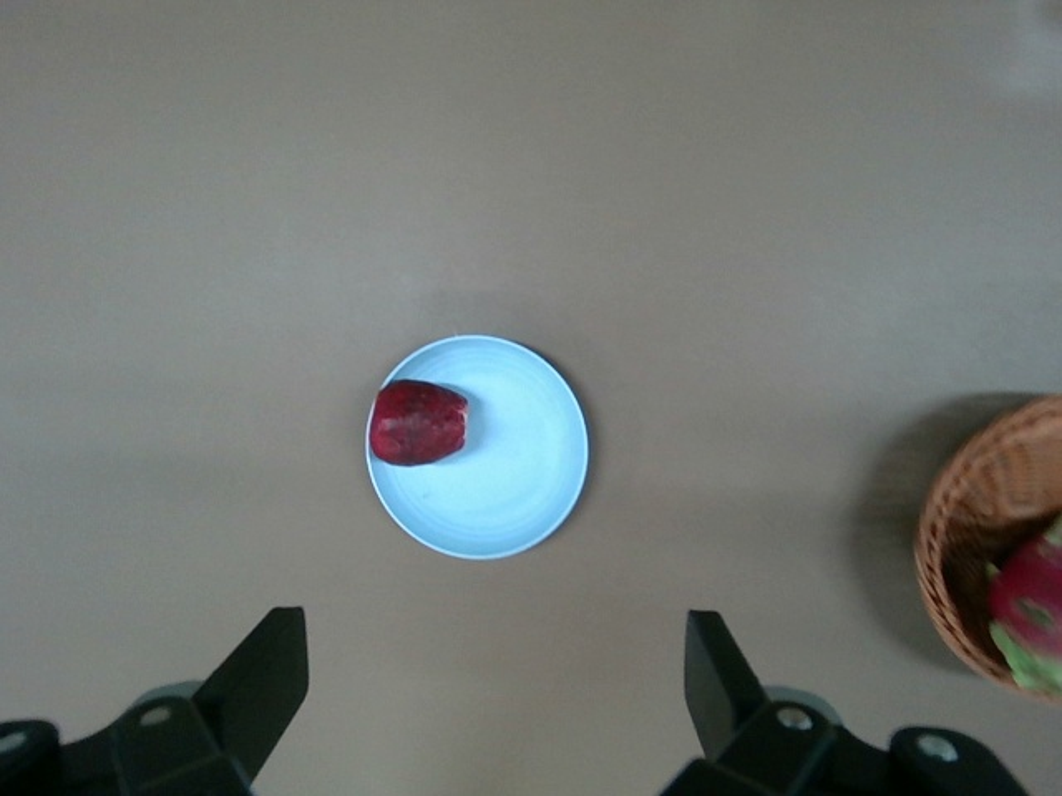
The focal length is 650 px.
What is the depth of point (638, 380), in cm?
57.0
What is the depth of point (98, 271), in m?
0.615
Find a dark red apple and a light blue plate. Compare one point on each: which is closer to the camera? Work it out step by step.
Dark red apple: pixel (418, 422), depth ≈ 52.8 cm
Light blue plate: pixel (488, 501), depth ≈ 58.7 cm
Comparison: 52.8 < 58.7
Closer: dark red apple
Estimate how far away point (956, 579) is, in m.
0.539
